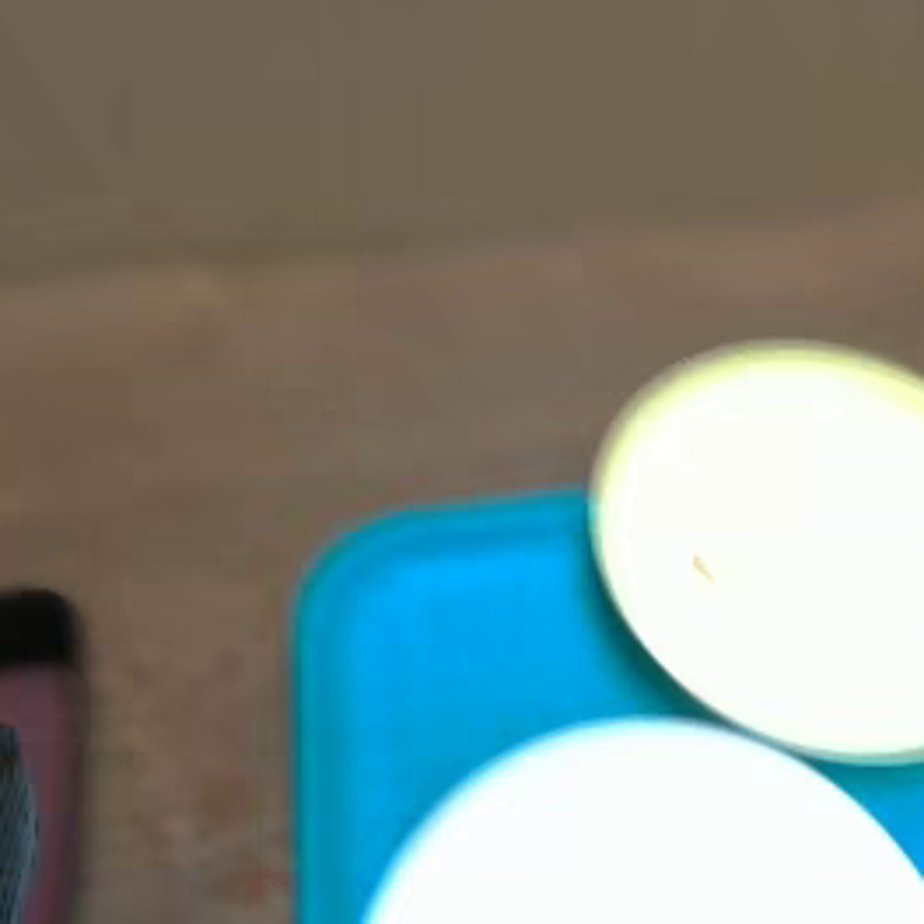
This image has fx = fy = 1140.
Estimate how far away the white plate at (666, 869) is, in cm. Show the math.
Physical size ≈ 16.7 cm
Opposite edges: (397, 864), (911, 864)
Size in pixels = 911 - 397 = 514 px
Depth = focal length · physical size / size in pixels = 1140 · 16.7 / 514 = 37.0 cm
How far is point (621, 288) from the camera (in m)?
0.606
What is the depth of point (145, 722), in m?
0.418
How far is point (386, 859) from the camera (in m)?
0.382
